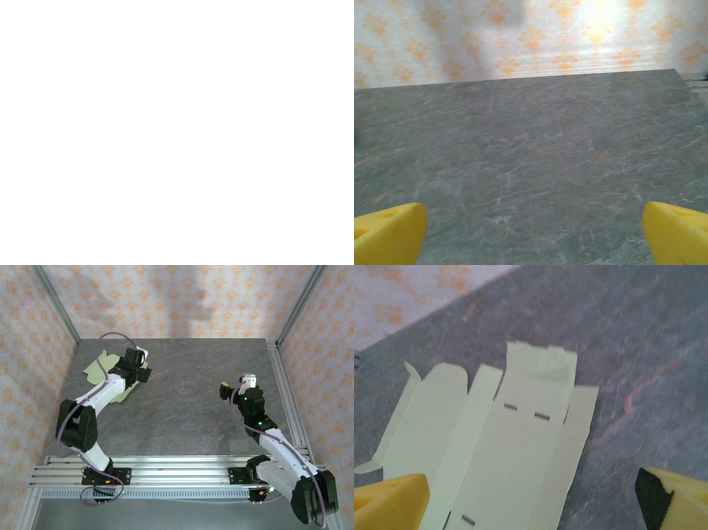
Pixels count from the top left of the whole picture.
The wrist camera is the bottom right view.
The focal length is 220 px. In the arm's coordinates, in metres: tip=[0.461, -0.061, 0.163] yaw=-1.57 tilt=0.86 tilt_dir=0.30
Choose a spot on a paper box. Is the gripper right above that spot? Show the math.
Paper box: at (513, 452)
Spot straight below the gripper: (580, 477)
Error right in the picture ≈ -0.076 m
Error up in the picture ≈ 0.029 m
Picture right, in the arm's axes = (cos(yaw), sin(yaw)) = (cos(-1.57), sin(-1.57)) = (0.001, -1.000)
Picture up, in the arm's axes = (-sin(yaw), cos(yaw)) = (1.000, 0.001)
Move = error right * picture right + error up * picture up = -0.076 * (0.001, -1.000) + 0.029 * (1.000, 0.001) = (0.029, 0.076) m
Target = tip + move = (0.461, -0.061) + (0.029, 0.076) = (0.490, 0.015) m
Length of the move = sqrt(0.029^2 + 0.076^2) = 0.081 m
Lined up (within 0.02 m)? 0.081 >= 0.02, so no
